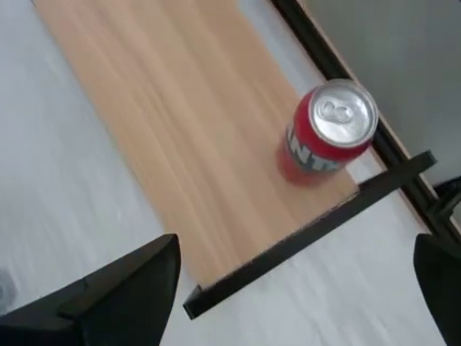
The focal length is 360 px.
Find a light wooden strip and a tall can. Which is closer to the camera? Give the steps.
Light wooden strip: pixel (192, 93), depth ~ 38.9 cm
Tall can: pixel (329, 132), depth ~ 26.6 cm
Comparison: 26.6 < 38.9
Answer: tall can
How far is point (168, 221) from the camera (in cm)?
36.2
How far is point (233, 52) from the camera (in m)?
0.404
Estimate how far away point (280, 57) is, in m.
0.456
